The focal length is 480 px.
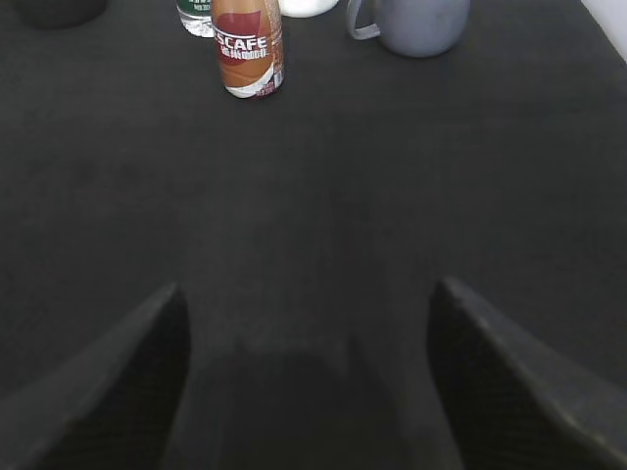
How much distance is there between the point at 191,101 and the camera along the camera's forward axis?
0.364 m

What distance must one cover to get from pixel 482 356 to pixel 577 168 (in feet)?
0.879

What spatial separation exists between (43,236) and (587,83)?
389 mm

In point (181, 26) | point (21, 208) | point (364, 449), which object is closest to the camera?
point (364, 449)

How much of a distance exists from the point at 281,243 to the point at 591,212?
0.606 feet

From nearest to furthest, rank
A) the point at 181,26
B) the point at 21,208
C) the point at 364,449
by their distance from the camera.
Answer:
the point at 364,449 → the point at 21,208 → the point at 181,26

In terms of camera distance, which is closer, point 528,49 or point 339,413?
point 339,413

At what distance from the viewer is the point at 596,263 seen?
0.267m

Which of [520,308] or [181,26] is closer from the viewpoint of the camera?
[520,308]

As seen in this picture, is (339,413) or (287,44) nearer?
(339,413)

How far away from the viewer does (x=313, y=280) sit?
0.266 meters

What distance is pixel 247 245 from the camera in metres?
0.282

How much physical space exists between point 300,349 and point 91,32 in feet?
1.137

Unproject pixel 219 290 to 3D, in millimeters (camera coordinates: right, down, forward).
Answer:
(-53, 40, 264)

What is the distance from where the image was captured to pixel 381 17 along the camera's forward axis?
1.245ft

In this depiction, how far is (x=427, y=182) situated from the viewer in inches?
12.12

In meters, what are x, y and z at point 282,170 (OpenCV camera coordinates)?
(-0.022, -0.031, 0.318)

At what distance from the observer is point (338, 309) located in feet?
0.835

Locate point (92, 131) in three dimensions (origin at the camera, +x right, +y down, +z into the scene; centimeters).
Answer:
(-16.0, -6.1, 34.6)

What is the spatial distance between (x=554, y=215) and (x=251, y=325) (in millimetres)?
189

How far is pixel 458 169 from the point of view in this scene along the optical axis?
0.313 meters

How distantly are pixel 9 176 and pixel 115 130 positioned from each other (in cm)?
7.4

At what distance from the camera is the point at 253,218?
29.4cm
